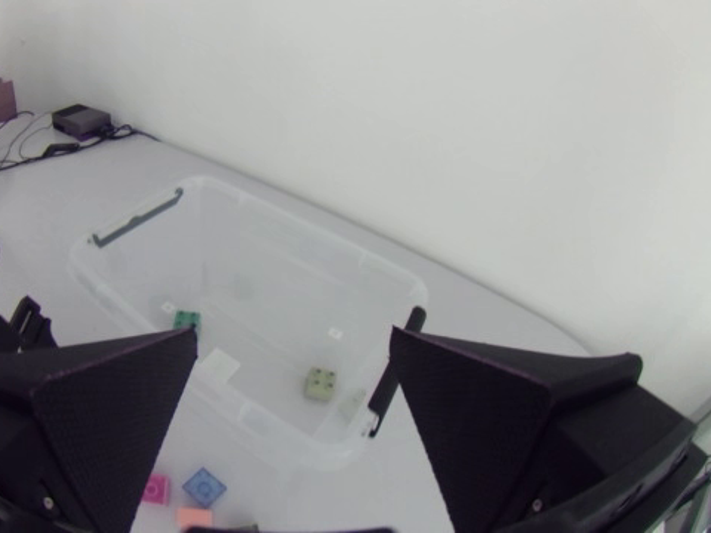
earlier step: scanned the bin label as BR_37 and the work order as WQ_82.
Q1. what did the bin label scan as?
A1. BR_37

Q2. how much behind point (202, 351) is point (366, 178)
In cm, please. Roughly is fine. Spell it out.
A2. twenty-five centimetres

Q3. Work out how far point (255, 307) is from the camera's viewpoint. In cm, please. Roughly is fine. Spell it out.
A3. forty centimetres

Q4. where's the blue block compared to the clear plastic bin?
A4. the blue block is on the table next to the bin.

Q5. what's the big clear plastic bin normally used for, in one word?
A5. storage

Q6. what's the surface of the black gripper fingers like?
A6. finely textured, with a small grid-like pattern

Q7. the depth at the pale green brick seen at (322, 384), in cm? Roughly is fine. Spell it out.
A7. thirty-seven centimetres

